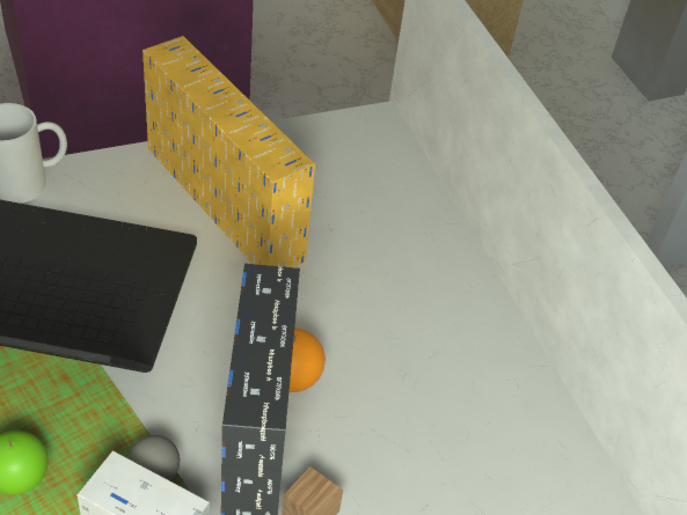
(1) Report the depth value at the block near (312, 502). I need it in feet. A rough figure will do.
Solution: 4 feet.
(2) The ball near (156, 455) is how far from the camera, in feet? A rough figure will do.
Solution: 4 feet.
(3) The mug near (14, 157) is how far from the camera, in feet? A rough figure will do.
Solution: 5 feet.
(4) How far is the box near (143, 510) from me, looking through this camera, in feet? A rough figure will do.
Solution: 4 feet.
